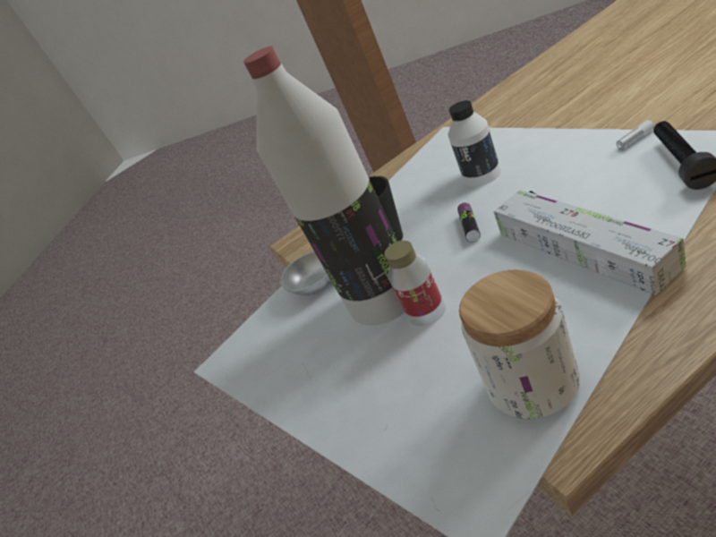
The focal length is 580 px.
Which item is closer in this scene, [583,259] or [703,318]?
[703,318]

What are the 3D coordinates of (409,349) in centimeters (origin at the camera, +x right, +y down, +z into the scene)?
(5.4, 8.6, 61.3)

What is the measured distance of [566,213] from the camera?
62.1 centimetres

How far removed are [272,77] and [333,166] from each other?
0.10 metres

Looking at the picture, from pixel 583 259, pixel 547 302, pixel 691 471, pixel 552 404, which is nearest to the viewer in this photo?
pixel 547 302

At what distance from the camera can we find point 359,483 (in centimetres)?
159.1

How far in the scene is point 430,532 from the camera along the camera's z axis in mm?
1406

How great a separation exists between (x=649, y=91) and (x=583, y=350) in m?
0.47

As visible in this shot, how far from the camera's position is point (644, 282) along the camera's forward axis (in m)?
0.54

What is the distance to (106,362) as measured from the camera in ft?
8.50

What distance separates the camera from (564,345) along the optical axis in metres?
0.46

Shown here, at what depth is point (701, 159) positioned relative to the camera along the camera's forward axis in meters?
0.60

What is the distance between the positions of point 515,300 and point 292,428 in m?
0.28

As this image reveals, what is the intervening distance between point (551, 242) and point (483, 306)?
7.87 inches

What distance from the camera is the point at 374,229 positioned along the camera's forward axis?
0.60 meters

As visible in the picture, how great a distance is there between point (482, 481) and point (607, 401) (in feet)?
0.40

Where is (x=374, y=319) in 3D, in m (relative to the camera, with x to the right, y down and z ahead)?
(0.019, 0.058, 0.659)

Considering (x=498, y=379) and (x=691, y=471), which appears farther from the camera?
(x=691, y=471)

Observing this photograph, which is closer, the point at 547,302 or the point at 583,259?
the point at 547,302

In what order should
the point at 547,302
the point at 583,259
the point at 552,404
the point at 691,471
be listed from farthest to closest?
the point at 691,471 > the point at 583,259 > the point at 552,404 > the point at 547,302

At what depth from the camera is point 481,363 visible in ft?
1.54

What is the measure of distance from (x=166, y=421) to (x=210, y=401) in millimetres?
185

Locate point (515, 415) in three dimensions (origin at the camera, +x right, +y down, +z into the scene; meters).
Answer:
(0.133, 0.125, 0.493)
